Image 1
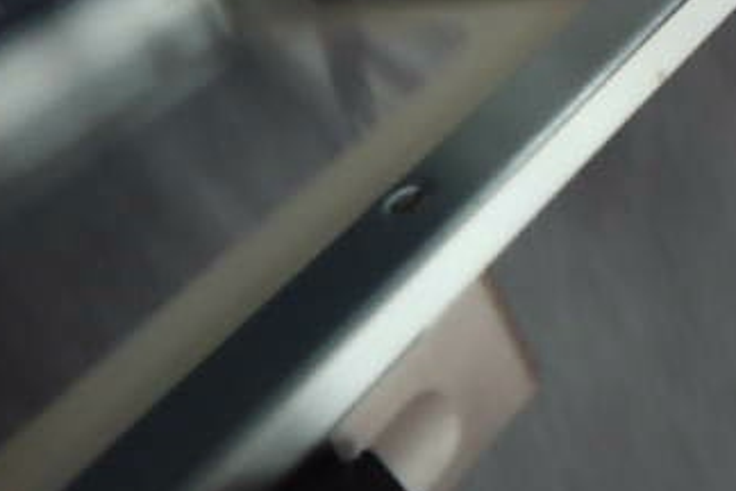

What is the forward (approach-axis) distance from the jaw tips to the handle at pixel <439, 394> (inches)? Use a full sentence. Projected onto the approach axis, the distance from the fingertips to the handle at pixel <439, 394> comes to 0.5 inches.
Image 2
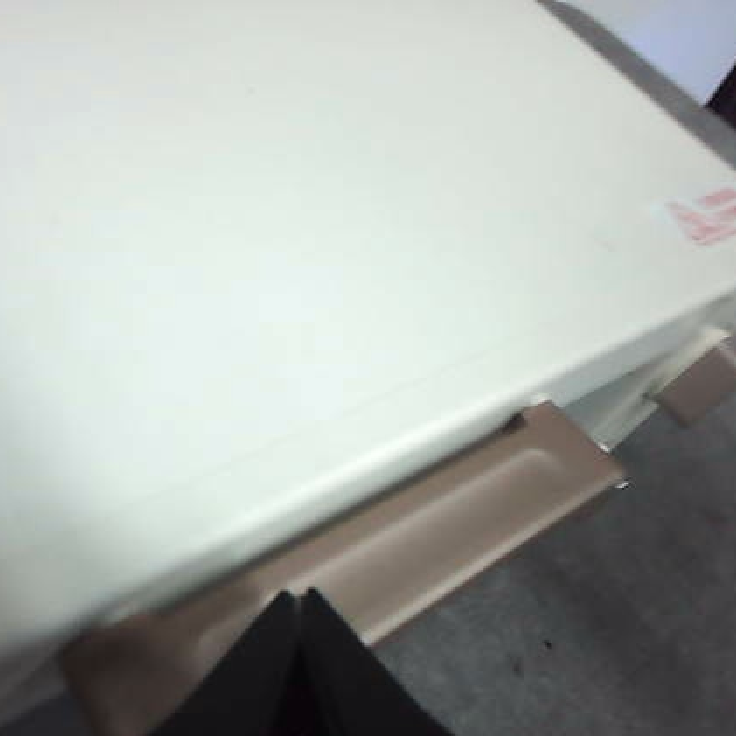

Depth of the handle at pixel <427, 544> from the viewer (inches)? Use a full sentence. The handle at pixel <427, 544> appears at a camera distance of 6.7 inches.
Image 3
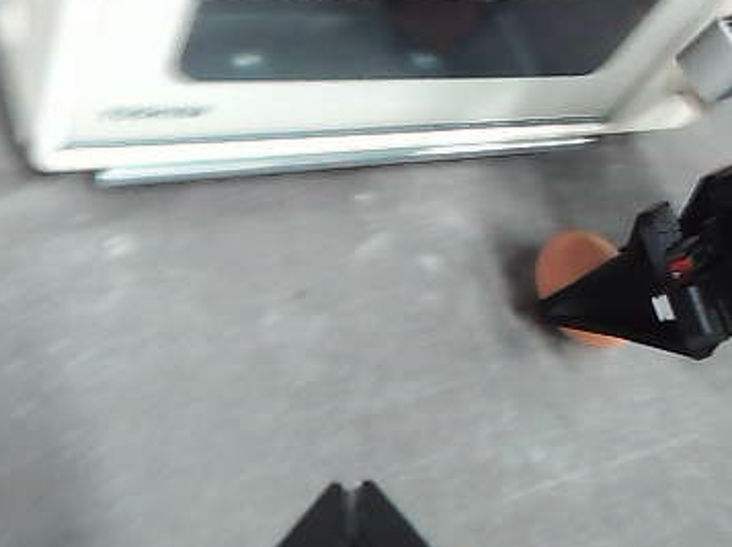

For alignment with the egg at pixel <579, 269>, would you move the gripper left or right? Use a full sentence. Relative to my fingers, the egg at pixel <579, 269> is on my right.
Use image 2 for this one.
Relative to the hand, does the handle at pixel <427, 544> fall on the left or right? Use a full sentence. Horizontally, the handle at pixel <427, 544> is offset from the gripper to the right.
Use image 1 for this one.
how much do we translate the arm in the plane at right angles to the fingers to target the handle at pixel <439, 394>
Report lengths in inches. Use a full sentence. The end effector points straight at the handle at pixel <439, 394> after shifting 0.4 inches right and 0.2 inches up.
